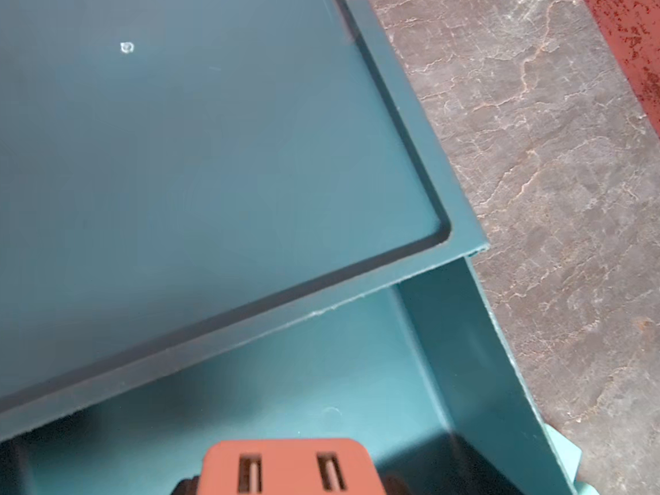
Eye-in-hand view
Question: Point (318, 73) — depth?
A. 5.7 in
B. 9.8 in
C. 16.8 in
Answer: A.

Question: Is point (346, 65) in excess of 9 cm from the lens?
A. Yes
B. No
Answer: A.

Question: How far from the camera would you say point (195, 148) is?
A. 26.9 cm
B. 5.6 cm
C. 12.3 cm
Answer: C.

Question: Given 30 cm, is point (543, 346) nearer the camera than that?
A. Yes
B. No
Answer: B.

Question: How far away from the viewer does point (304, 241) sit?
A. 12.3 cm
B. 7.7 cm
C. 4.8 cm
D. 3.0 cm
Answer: A.

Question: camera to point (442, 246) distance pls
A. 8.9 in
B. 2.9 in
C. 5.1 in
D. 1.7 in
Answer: C.

